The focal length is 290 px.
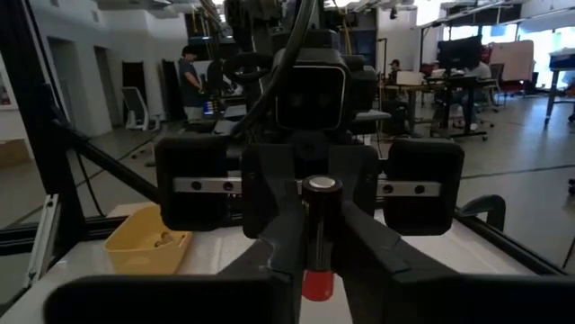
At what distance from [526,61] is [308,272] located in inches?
234.58

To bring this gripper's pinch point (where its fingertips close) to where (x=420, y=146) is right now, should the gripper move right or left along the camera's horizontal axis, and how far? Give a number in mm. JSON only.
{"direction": "right", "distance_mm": 71}

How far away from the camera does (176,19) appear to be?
4868 mm

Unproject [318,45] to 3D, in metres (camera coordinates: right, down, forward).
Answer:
(0.023, -0.094, 0.230)

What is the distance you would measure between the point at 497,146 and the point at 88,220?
4.705m

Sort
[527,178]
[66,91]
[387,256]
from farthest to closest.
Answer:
[66,91] → [527,178] → [387,256]

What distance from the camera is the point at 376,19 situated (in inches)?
204.34

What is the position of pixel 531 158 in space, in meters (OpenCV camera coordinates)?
(2.830, -0.060, 3.372)

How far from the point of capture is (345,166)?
0.165 meters

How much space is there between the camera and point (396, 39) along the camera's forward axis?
17.113 feet

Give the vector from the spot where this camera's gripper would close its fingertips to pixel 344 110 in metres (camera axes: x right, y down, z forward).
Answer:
(0.025, -0.054, 0.081)

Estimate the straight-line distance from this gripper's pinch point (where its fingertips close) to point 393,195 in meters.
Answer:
0.094

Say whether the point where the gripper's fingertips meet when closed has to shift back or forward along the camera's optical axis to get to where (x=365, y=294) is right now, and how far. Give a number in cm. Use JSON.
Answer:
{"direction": "back", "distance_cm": 3.8}

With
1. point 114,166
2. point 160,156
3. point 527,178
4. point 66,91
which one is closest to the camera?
point 160,156

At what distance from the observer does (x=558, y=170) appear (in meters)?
2.996

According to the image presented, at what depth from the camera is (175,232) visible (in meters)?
0.543

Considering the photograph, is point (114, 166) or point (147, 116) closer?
point (114, 166)

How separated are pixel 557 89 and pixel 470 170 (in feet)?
10.019

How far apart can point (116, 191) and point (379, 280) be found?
3.340 meters

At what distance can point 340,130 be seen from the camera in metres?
0.197

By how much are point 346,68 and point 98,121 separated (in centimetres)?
581.9

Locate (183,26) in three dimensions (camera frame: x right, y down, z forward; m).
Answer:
(-1.802, -2.327, 4.902)

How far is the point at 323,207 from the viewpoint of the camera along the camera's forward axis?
0.093m

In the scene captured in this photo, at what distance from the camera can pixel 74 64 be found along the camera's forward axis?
4.615 metres

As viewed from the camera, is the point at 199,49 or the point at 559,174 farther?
the point at 199,49

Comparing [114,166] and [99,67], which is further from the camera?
[99,67]

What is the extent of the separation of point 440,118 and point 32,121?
16.822ft
